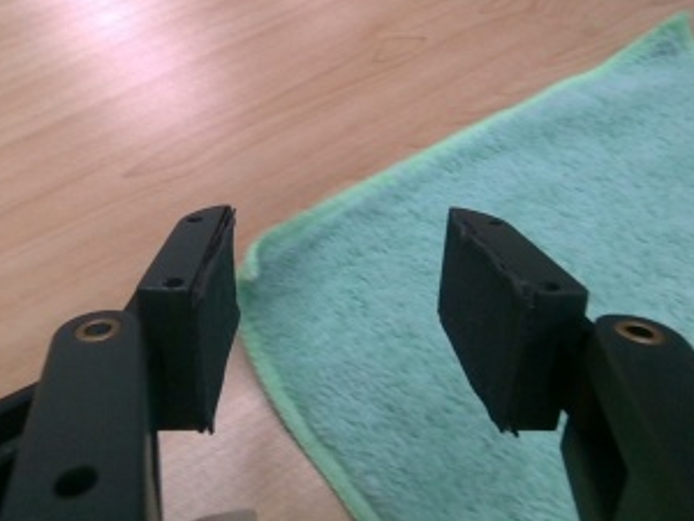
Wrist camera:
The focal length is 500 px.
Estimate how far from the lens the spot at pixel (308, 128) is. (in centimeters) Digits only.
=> 21.1
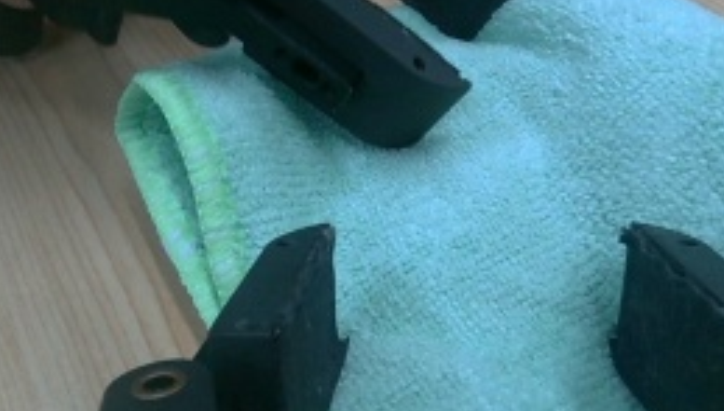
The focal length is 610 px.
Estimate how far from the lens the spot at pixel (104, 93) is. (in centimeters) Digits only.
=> 18.6
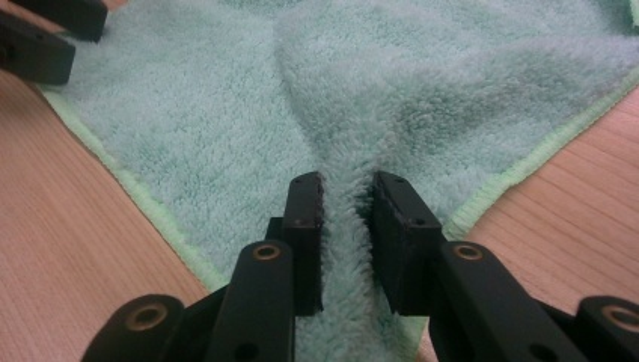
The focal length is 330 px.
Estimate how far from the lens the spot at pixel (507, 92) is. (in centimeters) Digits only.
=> 12.2
